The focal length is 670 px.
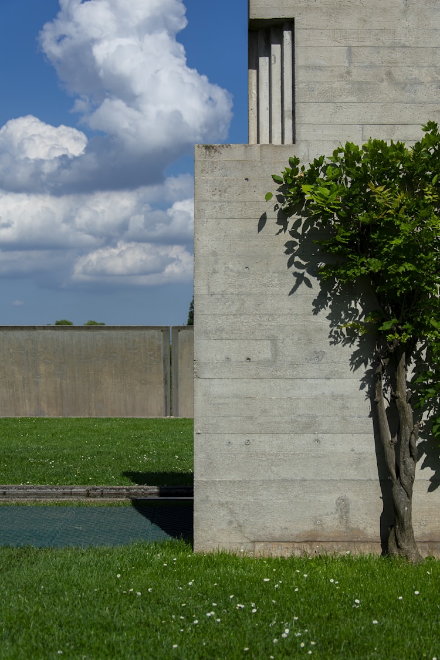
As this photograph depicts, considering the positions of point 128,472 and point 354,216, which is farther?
point 128,472

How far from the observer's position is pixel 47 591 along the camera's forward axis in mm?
4660

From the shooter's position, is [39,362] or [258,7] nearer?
[258,7]

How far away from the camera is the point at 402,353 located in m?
5.61

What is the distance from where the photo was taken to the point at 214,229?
5.79 meters

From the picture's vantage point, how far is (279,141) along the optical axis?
595 cm

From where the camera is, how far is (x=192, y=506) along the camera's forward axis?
778cm

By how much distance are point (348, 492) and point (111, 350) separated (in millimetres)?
12086

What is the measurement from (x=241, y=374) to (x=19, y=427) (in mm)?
10380

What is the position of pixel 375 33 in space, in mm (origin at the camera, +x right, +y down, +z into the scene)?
(1384, -2638, 5926)

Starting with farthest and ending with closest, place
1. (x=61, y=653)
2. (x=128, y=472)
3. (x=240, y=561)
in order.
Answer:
(x=128, y=472), (x=240, y=561), (x=61, y=653)

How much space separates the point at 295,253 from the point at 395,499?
7.29 feet

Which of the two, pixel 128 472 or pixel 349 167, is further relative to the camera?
pixel 128 472

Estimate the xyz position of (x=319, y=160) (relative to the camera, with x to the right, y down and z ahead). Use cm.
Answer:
(84, -143, 563)

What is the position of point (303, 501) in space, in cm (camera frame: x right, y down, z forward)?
(70, 145, 565)

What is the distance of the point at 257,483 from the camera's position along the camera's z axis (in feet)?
18.6

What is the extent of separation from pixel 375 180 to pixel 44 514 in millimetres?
4942

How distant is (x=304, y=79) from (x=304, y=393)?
276 centimetres

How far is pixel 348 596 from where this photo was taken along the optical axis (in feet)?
15.2

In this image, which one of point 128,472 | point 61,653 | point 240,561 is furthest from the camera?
point 128,472

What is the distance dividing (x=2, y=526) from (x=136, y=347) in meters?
10.3

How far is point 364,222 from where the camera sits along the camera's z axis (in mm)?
5551

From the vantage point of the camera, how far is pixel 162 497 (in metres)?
8.10
